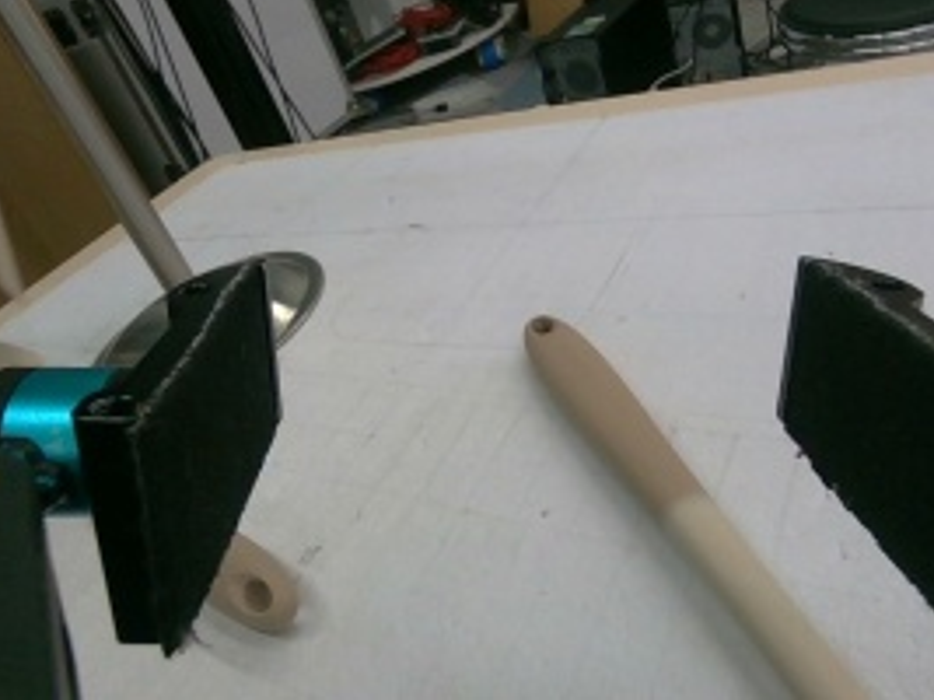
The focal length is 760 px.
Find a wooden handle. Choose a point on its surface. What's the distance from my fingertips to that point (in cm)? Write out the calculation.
Where the fingertips would meet: at (511, 322), depth ≈ 11.2 cm
Wooden handle: at (592, 393), depth ≈ 25.3 cm
Forward = object depth − fingertip depth = 25.3 − 11.2 = 14.1 cm
Right of the fingertips ≈ 3.8 cm
Down from the fingertips ≈ 3.2 cm
Straight-line distance = √(forward² + right² + down²) = √(14.1² + 3.8² + 3.2²) = 14.9 cm
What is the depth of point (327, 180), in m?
0.575
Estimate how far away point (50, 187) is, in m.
2.014
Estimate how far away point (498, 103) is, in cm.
279.9
